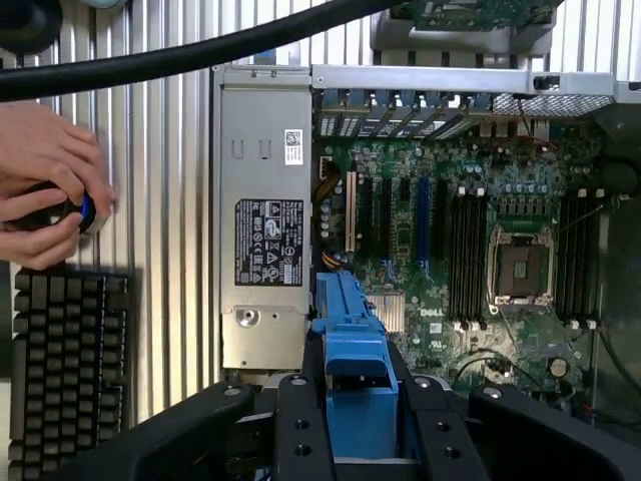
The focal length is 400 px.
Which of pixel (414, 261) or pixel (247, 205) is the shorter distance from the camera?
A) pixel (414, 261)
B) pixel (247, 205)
B
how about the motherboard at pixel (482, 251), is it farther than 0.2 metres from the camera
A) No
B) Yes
B
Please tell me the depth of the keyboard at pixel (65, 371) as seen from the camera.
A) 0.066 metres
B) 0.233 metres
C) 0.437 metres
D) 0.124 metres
C
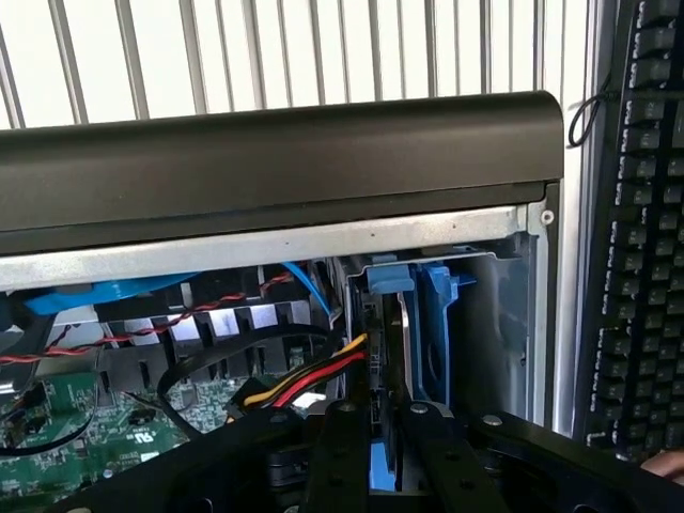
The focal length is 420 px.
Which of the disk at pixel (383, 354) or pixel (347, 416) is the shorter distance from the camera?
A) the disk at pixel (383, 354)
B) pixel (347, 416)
B
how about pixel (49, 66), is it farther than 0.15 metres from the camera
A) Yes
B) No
A
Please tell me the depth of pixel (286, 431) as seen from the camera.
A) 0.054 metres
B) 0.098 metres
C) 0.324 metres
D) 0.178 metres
B
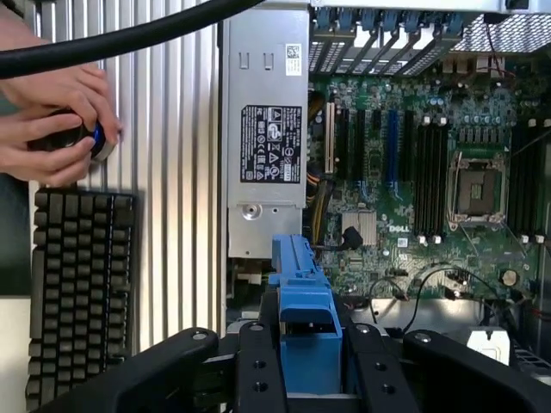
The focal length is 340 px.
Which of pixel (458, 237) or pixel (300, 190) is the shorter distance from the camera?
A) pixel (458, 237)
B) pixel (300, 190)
B
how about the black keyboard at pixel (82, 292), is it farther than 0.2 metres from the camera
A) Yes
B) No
A
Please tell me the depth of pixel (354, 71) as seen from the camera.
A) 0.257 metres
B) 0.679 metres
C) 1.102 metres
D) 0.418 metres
D
